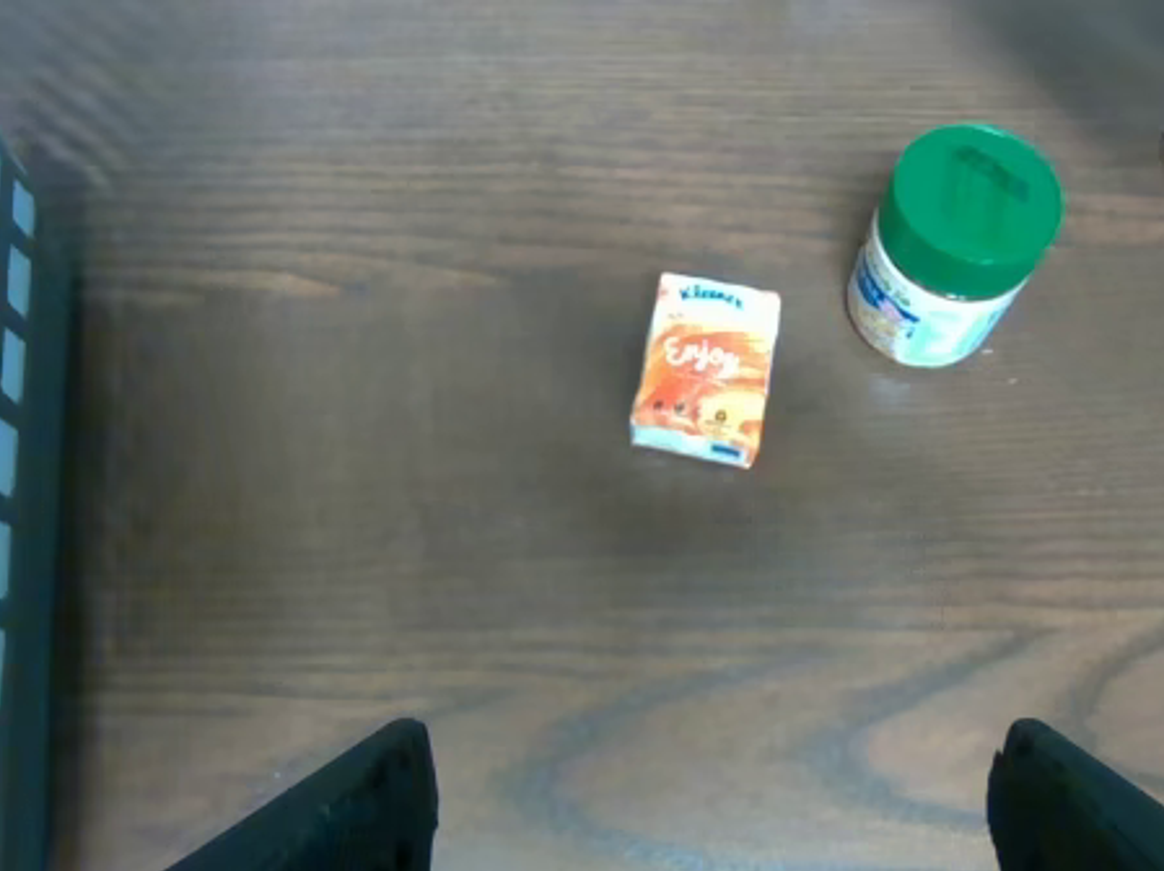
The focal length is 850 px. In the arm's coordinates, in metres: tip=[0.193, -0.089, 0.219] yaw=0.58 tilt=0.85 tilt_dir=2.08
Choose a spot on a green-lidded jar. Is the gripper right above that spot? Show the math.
Green-lidded jar: at (965, 229)
Spot straight below the gripper: (653, 799)
Gap right in the picture ≈ 0.106 m
Gap up in the picture ≈ 0.195 m
Picture right, in the arm's axes = (cos(yaw), sin(yaw)) = (cos(0.58), sin(0.58)) = (0.836, 0.548)
Picture up, in the arm's axes = (-sin(yaw), cos(yaw)) = (-0.548, 0.836)
Move = gap right × picture right + gap up × picture up = 0.106 × (0.836, 0.548) + 0.195 × (-0.548, 0.836) = (-0.018, 0.221) m
Target = tip + move = (0.193, -0.089) + (-0.018, 0.221) = (0.175, 0.132) m
Length of the move = √((-0.018)² + 0.221²) = 0.222 m
Lined up (within 0.02 m)? 0.222 ≥ 0.02, so no
